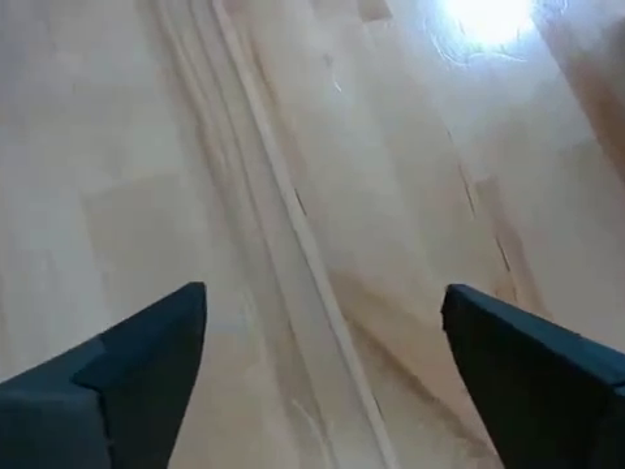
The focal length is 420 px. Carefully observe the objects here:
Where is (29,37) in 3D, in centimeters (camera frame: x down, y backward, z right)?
(-8.0, -16.7, -11.5)

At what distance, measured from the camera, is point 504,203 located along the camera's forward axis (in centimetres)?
19.8

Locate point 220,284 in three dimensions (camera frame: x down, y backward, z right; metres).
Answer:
(0.019, -0.159, -0.035)

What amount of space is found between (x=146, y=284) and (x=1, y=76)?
10.1cm

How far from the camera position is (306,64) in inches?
7.62

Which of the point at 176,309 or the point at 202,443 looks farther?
the point at 202,443

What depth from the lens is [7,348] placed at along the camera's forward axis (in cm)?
13.7

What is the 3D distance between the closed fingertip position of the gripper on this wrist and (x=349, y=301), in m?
0.06

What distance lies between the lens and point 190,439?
0.469 ft

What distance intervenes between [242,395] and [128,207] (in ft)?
0.27

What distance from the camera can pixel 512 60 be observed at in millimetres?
223

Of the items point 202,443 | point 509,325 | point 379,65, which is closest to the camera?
point 509,325

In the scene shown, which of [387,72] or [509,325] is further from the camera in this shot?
[387,72]

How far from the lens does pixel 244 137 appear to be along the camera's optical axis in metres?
0.18

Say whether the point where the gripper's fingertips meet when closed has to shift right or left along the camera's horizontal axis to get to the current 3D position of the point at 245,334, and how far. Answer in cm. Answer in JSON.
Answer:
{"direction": "left", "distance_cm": 3.2}

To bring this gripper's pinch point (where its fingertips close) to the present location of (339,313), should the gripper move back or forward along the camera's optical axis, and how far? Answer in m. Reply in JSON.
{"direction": "forward", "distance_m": 0.057}

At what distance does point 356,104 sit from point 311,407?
0.13 metres

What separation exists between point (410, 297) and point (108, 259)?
0.12 metres

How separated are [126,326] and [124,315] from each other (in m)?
0.08

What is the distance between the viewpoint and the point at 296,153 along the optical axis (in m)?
0.18

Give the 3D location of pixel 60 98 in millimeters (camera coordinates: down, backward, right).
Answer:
(-54, -163, -100)

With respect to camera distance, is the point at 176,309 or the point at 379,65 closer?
the point at 176,309

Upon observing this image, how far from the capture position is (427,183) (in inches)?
7.54

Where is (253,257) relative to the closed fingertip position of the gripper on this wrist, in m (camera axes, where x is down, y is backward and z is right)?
(-0.010, -0.055, -0.030)

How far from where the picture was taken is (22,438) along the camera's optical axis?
1.63 inches

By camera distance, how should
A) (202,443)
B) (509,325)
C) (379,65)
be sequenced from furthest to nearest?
(379,65)
(202,443)
(509,325)
